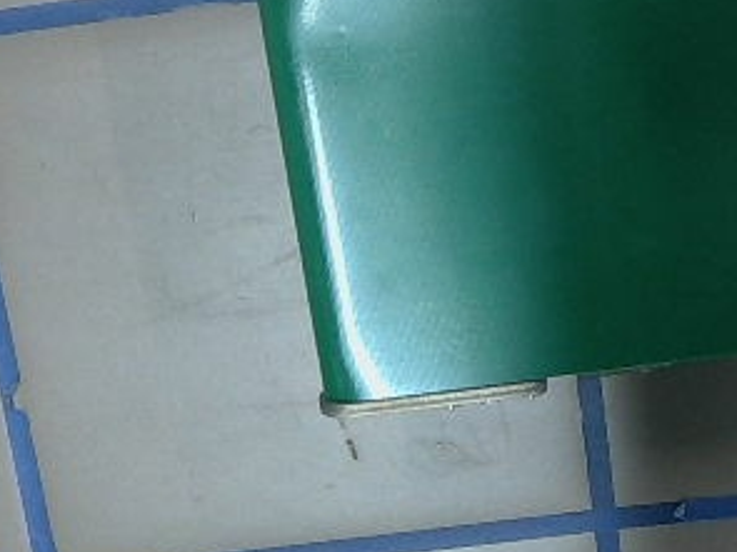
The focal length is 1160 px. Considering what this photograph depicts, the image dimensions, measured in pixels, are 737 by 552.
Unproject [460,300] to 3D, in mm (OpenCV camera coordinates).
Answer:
(32, 9, 403)

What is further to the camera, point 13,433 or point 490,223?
point 13,433

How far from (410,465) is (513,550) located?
0.058m

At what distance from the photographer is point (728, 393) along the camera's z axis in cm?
47.1

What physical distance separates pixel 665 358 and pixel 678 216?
0.050m

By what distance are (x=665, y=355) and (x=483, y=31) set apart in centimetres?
12.8

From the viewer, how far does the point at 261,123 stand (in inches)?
18.59

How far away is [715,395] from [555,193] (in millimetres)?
139

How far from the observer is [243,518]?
1.688 feet

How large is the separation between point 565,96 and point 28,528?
306 mm

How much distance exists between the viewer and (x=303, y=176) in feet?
1.323

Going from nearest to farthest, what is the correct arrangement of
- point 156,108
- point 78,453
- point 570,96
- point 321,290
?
point 570,96 → point 321,290 → point 156,108 → point 78,453

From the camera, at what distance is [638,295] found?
0.393 metres

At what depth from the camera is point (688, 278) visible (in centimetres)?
38.9

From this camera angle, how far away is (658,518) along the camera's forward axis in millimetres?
488

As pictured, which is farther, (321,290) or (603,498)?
(603,498)

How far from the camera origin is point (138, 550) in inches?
20.68

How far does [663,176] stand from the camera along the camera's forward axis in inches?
15.10

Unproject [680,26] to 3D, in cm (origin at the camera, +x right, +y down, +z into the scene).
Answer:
(10.3, -8.3, 37.1)

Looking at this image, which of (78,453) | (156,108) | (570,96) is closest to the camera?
(570,96)

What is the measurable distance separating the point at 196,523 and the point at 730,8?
0.311 m

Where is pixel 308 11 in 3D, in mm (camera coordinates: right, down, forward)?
(-20, -88, 387)

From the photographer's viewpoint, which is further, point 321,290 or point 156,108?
point 156,108
